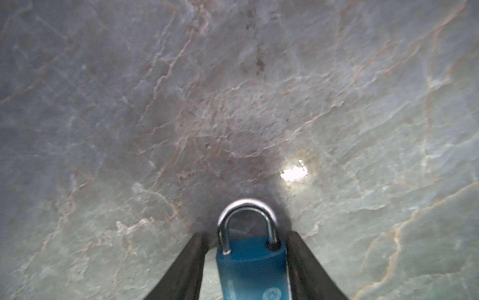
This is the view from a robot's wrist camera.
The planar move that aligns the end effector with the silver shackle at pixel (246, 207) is three millimetres to the right and twenty millimetres up.
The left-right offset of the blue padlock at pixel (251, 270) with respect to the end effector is five millimetres to the right.
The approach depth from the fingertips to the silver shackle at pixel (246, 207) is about six millimetres.
